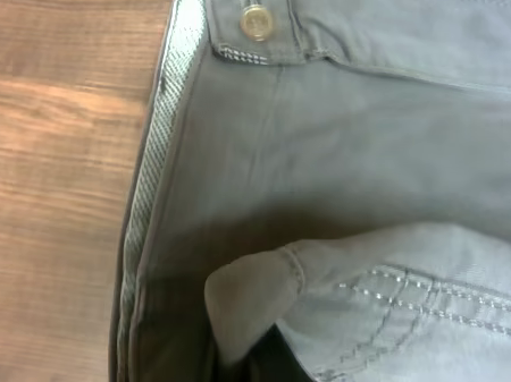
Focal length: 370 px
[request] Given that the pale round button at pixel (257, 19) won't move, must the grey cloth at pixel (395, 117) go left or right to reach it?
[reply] left
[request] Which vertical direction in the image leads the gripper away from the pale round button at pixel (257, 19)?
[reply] down
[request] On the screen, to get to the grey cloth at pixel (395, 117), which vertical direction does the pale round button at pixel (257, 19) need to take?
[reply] down
